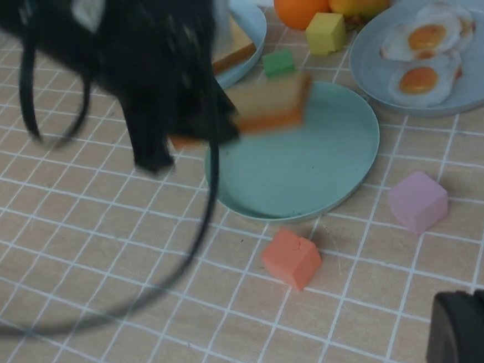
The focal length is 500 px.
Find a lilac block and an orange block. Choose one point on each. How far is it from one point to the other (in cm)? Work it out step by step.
Lilac block: at (418, 197), depth ≈ 42.4 cm
Orange block: at (290, 255), depth ≈ 42.9 cm
Difference in the image plane ≈ 11.9 cm
Depth difference = 42.9 - 42.4 = 0.5 cm
Total distance = √(difference in the image plane² + depth difference²) = √(11.9² + 0.5²) = 11.9 cm
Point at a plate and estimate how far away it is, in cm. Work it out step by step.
Position in the image: (292, 169)
Edge pixels: (231, 209), (372, 111)
Apparent size = √((372 - 231)² + (209 - 111)²) = 172 px
Actual size ≈ 17.6 cm
Distance from the camera = focal length · actual size / apparent size = 500 · 17.6 / 172 = 51.2 cm
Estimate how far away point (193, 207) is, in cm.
53.7
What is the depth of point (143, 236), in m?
0.534
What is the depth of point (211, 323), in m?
0.452
